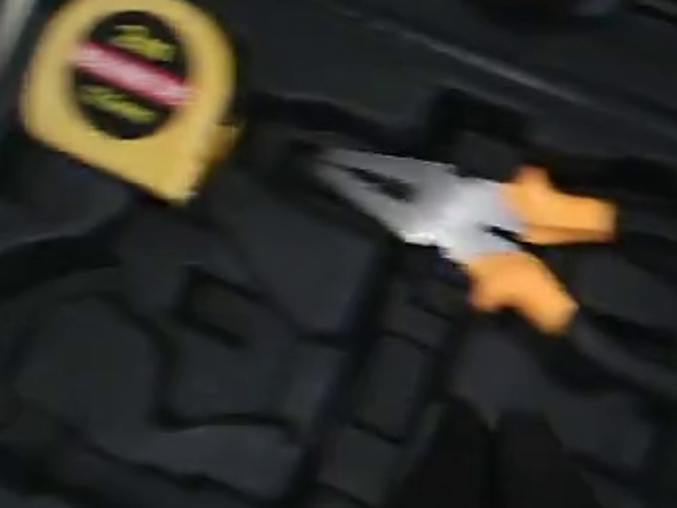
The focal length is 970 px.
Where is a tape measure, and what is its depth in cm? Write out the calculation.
Position in the image: (128, 89)
Edges: (43, 40), (238, 128)
Apparent size = √((238 - 43)² + (128 - 40)²) = 214 px
True size ≈ 6.4 cm
Depth = focal length · true size / apparent size = 970 · 6.4 / 214 = 29.0 cm
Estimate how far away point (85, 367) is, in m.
0.279
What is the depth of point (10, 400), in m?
0.282
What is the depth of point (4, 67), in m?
0.295
